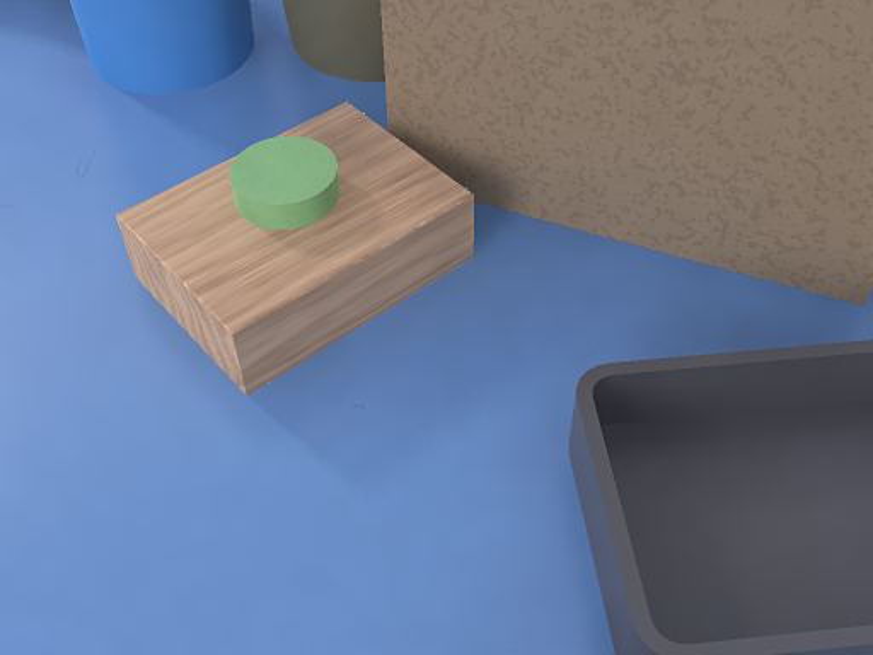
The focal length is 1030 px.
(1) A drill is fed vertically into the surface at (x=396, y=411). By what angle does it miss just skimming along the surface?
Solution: 90 deg
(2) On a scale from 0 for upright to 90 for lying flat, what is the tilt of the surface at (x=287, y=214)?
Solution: 0 deg
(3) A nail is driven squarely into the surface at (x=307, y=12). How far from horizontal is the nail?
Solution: 5 deg
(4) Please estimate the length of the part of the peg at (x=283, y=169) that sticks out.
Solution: 0.4 in
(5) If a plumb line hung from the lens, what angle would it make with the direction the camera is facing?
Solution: 42 deg
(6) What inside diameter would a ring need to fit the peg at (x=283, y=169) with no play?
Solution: 1.3 in
